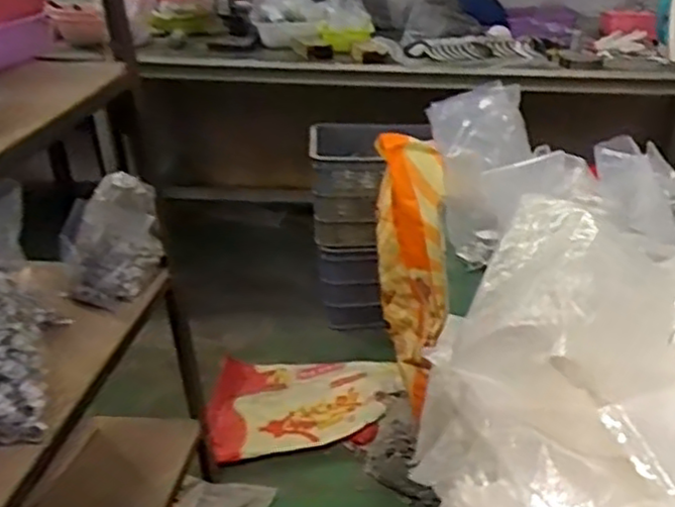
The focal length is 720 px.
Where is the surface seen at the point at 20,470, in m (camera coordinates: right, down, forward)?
(-0.398, 0.282, 1.001)

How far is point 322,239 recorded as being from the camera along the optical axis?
85.86 inches

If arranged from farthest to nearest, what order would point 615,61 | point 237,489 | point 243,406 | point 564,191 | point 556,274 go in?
point 615,61 → point 243,406 → point 237,489 → point 564,191 → point 556,274

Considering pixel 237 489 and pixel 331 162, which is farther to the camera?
pixel 331 162

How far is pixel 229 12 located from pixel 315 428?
1.23m

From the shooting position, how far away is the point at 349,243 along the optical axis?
7.231 ft

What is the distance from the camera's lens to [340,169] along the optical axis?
2146 millimetres

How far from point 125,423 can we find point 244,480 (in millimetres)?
297

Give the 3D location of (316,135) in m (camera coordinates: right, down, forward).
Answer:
(-0.051, -0.356, 2.286)

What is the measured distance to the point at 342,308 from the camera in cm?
238.9

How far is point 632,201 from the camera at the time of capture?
996 mm

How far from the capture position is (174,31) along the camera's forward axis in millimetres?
2323

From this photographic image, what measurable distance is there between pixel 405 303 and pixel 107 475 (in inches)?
27.61

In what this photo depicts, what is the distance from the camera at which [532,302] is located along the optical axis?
0.71 metres

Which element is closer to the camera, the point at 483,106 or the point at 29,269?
the point at 483,106

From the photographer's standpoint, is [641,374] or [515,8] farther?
[515,8]

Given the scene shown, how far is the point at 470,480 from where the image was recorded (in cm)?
68.8

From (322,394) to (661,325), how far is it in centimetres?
137.1

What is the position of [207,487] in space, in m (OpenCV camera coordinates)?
(-0.291, 0.541, 1.706)

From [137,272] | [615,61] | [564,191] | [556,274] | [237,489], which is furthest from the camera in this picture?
[615,61]

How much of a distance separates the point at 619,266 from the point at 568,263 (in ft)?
0.17

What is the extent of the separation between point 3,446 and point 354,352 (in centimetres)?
149.3

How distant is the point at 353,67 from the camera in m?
2.24
